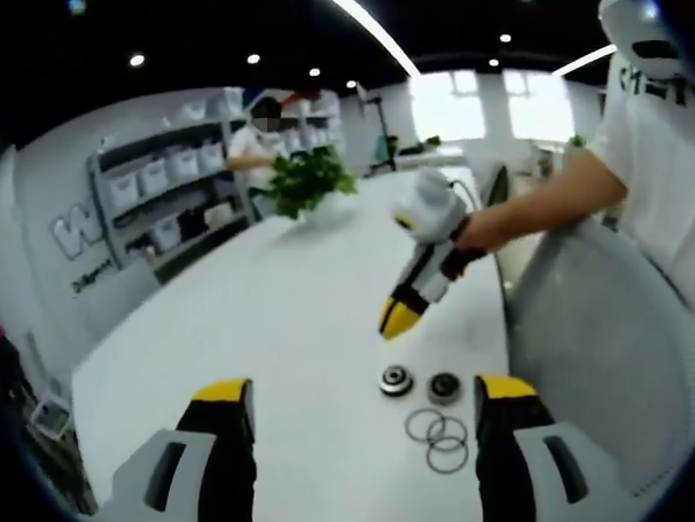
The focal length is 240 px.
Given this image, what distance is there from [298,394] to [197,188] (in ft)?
9.361

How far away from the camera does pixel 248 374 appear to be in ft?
1.136

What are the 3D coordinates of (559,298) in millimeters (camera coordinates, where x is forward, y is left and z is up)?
(226, -276, -48)

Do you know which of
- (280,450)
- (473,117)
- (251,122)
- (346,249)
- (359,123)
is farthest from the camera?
(359,123)

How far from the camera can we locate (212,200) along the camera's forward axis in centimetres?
255.9

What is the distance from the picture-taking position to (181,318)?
563 mm

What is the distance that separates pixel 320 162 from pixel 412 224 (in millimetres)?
690

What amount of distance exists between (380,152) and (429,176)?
206.3cm

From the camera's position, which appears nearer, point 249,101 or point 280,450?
point 280,450

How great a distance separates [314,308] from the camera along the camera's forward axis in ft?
1.565

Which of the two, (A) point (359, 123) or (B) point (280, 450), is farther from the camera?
(A) point (359, 123)

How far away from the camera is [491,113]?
139.80 inches

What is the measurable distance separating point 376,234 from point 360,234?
0.059 meters

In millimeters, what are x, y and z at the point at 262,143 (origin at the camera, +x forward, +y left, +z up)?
(1515, 612, 830)

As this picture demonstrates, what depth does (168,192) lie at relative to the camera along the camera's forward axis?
202.1 cm

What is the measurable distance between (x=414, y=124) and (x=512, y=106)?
2.166 m

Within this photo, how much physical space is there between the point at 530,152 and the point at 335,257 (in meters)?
5.106

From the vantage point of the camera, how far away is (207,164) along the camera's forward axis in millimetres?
1918

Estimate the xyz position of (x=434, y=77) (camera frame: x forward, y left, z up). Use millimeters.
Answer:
(3757, -1736, 3827)

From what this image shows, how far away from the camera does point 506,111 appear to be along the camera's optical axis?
11.082 feet

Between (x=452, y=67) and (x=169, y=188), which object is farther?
(x=452, y=67)

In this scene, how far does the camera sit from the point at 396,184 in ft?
4.698

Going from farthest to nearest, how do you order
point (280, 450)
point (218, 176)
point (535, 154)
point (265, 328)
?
point (535, 154)
point (218, 176)
point (265, 328)
point (280, 450)
